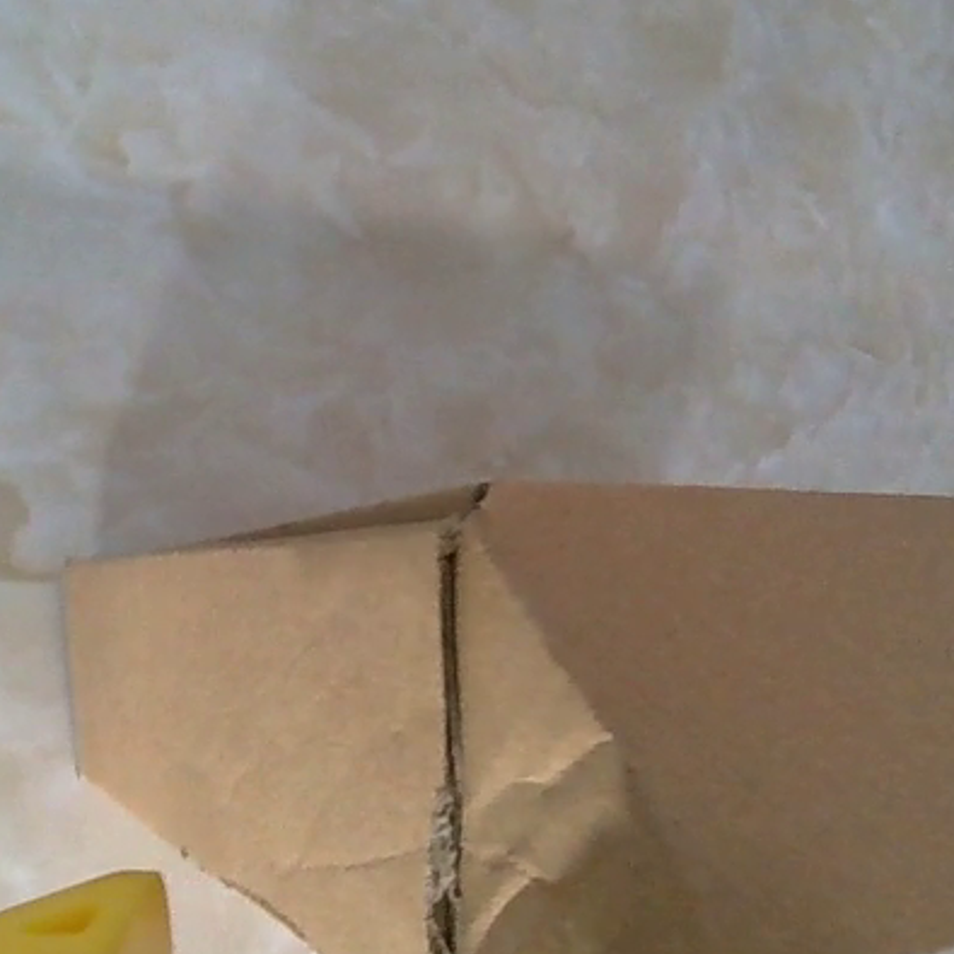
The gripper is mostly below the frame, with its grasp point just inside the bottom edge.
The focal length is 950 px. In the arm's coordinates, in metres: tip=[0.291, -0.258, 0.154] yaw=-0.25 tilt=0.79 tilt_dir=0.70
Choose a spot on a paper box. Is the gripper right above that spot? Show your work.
Paper box: at (790, 716)
Spot straight below the gripper: (347, 924)
Gap right in the image ~ 0.025 m
Gap up in the image ~ 0.020 m
Image right, in the arm's axes = (cos(yaw), sin(yaw)) = (cos(-0.25), sin(-0.25)) = (0.969, -0.247)
Image up, in the arm's axes = (-sin(yaw), cos(yaw)) = (0.247, 0.969)
Move = gap right * image right + gap up * image up = 0.025 * (0.969, -0.247) + 0.020 * (0.247, 0.969) = (0.029, 0.013) m
Goal = tip + move = (0.291, -0.258) + (0.029, 0.013) = (0.320, -0.245) m
Length of the move = sqrt(0.029**2 + 0.013**2) = 0.032 m
Lined up (within 0.02 m)? 0.032 >= 0.02, so no
